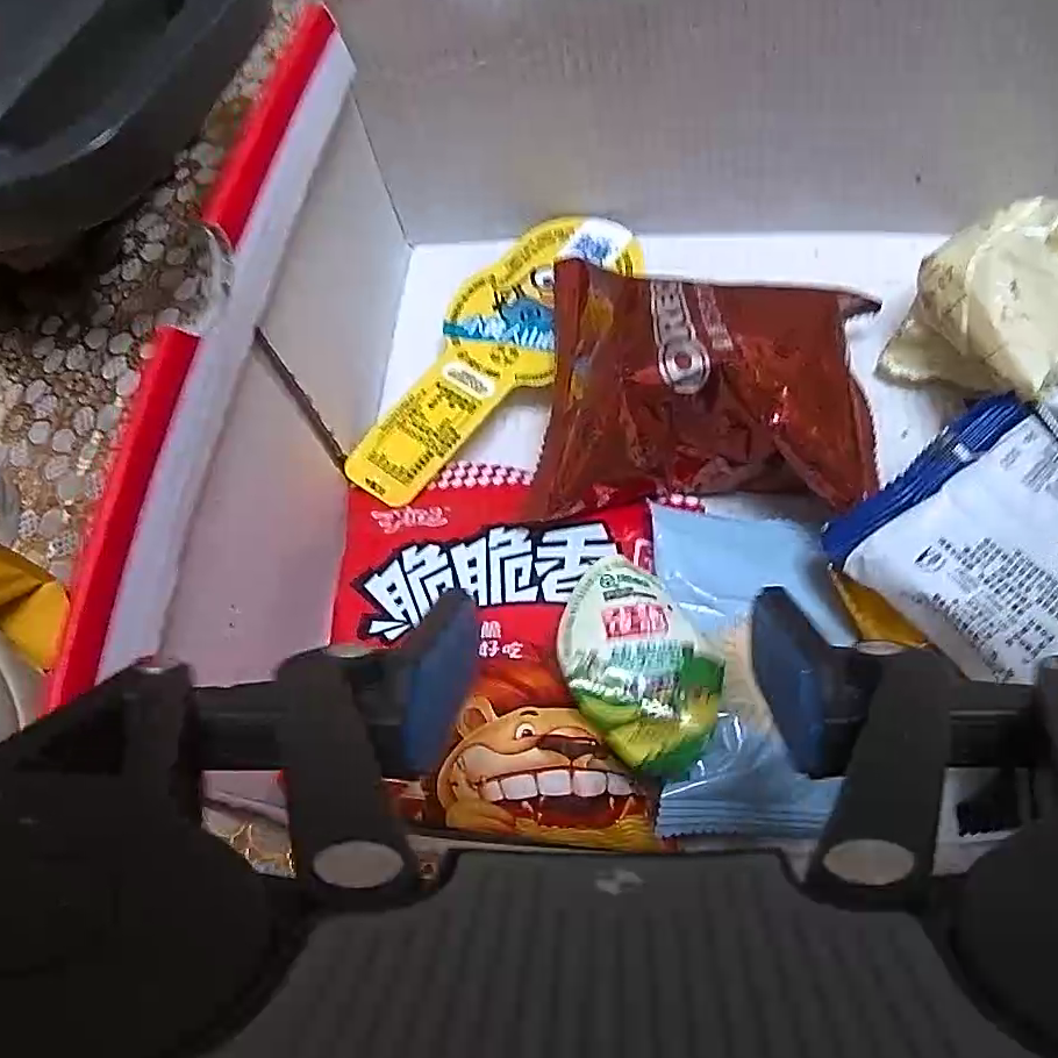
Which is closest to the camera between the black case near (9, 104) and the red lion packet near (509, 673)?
The red lion packet
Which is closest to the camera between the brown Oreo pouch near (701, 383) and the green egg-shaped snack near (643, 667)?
The green egg-shaped snack
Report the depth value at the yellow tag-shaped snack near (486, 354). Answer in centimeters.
26.1 centimeters
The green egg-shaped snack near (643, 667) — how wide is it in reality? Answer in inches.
1.2 inches
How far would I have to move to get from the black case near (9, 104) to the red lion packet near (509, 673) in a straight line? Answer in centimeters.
25.4 centimeters
